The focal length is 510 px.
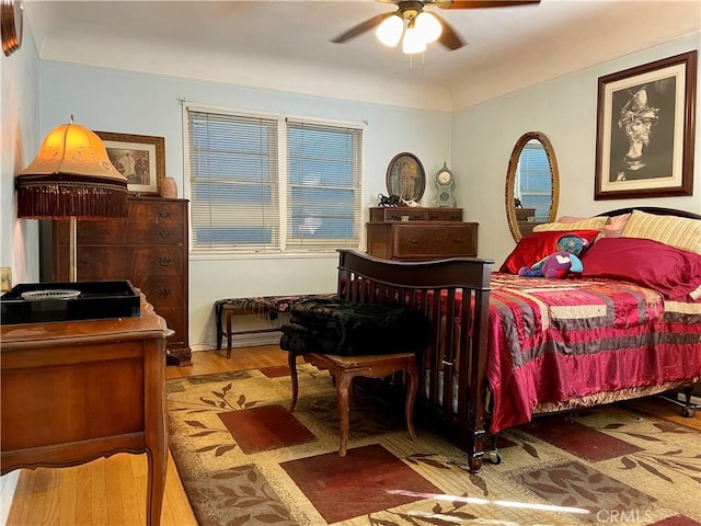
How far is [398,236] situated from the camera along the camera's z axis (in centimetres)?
503

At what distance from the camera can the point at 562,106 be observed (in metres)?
4.50

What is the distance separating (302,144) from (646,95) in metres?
3.02

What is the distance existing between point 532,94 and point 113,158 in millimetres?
3858

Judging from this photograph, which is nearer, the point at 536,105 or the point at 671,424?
the point at 671,424

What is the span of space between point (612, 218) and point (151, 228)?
3.59 metres

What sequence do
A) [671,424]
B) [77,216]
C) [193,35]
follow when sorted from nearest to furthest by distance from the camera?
[77,216]
[671,424]
[193,35]

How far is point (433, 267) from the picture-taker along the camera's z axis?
2590 millimetres

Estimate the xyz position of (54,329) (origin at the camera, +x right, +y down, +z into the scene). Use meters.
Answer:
(-0.85, 0.19, 1.45)

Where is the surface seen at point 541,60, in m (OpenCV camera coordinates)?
(1.75, -1.85, 4.62)

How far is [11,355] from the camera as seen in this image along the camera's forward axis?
131cm

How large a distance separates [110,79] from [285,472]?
369 cm

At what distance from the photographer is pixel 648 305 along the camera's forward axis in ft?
9.29

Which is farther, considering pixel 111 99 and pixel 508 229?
pixel 508 229

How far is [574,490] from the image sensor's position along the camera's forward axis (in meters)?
2.15

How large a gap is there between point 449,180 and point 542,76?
4.89 ft

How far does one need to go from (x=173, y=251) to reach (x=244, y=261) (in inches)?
35.8

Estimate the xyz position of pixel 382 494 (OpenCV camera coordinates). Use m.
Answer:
(0.14, 0.97, 2.12)

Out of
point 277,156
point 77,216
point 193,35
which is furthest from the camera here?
point 277,156

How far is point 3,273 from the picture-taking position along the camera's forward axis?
1887mm

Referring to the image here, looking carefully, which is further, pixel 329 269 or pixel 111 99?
pixel 329 269

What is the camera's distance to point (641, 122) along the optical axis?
12.6 feet

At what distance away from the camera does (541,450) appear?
8.39ft
